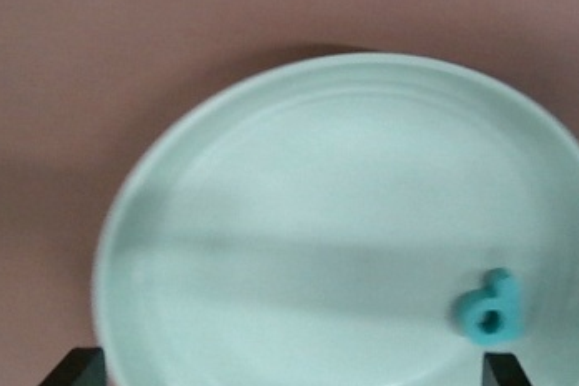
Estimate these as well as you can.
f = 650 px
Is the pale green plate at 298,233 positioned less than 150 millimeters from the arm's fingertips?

Yes.

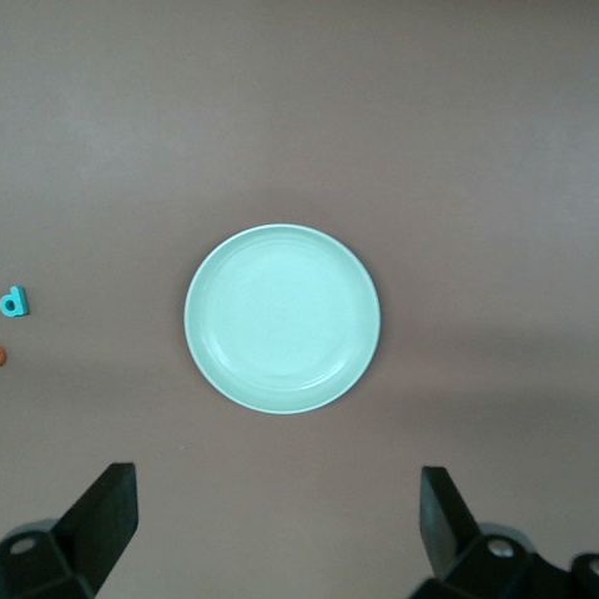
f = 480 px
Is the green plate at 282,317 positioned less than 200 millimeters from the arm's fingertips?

No.

